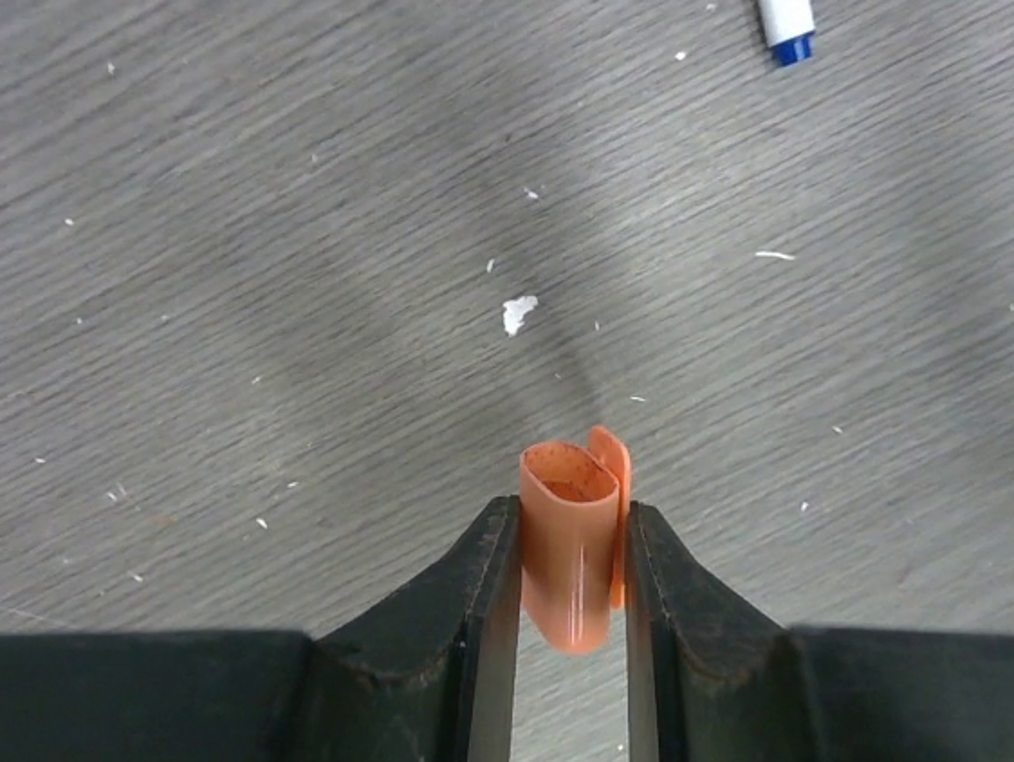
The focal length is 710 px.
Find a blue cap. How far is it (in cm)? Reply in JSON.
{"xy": [796, 49], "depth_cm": 15.3}
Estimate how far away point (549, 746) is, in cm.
21.2
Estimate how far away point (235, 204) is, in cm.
15.2
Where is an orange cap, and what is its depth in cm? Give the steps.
Position in the image: (574, 488)
Endpoints: (575, 445), (575, 652)
Size in pixels = 652 - 445 = 207 px
Physical size ~ 4.1 cm
Distance = focal length * physical size / size in pixels = 710 * 4.1 / 207 = 14.1 cm
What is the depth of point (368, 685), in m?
0.04
